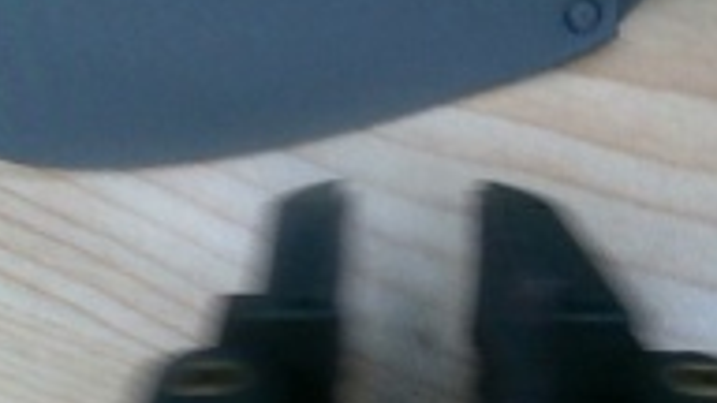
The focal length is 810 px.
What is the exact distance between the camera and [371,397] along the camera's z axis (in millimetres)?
117

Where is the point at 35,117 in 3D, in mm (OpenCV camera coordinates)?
(-54, -14, 133)

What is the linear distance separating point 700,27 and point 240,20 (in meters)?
0.080

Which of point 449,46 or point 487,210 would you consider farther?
point 449,46

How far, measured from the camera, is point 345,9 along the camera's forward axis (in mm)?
132

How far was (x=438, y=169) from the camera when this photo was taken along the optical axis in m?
0.134

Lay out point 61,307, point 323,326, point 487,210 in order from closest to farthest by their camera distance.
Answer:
point 323,326 → point 487,210 → point 61,307

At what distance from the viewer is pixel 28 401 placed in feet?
0.389

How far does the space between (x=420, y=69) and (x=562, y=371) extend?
7.2cm

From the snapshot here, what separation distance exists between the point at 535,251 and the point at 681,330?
45 mm

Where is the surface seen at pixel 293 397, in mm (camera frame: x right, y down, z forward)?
(-6, 19, 77)

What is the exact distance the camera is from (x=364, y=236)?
0.423 feet

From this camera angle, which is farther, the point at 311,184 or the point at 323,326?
the point at 311,184

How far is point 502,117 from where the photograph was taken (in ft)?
0.453

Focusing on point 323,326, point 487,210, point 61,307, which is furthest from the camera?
point 61,307

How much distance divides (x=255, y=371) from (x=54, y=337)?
0.064 meters

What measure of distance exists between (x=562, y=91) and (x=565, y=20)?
0.012m

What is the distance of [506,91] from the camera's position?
0.141m

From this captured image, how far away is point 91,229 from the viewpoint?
13.2 centimetres

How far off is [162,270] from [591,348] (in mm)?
74

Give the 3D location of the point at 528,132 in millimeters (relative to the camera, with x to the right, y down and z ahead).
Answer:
(28, -11, 137)

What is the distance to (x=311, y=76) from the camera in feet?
0.440
